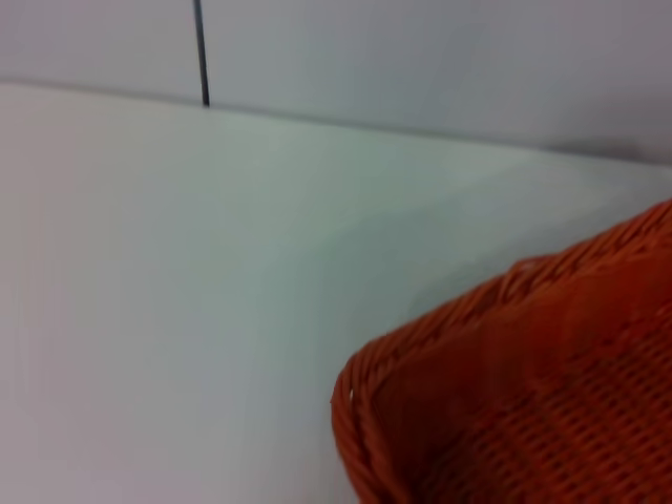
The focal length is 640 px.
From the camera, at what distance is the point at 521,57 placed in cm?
38.7

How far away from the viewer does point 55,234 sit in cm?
35.5

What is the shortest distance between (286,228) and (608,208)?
8.23 inches

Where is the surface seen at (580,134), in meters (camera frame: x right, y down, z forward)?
(0.170, -0.082, 0.438)

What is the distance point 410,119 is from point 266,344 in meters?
0.189

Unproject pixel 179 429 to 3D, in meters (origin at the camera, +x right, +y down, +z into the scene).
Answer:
(-0.071, 0.083, 0.306)

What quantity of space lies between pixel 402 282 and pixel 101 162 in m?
0.193

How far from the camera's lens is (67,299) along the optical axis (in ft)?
1.100

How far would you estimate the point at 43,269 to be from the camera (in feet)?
1.126

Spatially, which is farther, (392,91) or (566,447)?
(392,91)

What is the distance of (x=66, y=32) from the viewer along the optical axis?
380 mm

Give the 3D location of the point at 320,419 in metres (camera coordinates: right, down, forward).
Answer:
(-0.004, 0.082, 0.318)

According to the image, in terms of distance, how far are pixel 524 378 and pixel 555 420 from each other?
25mm

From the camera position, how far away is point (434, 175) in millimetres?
412

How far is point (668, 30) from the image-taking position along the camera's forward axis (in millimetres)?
367

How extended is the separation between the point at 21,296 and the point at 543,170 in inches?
12.77

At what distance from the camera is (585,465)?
317 millimetres

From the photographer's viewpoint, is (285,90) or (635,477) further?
(285,90)

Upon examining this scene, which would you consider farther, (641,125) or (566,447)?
(641,125)

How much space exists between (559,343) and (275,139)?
211 millimetres

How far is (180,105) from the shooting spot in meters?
0.419
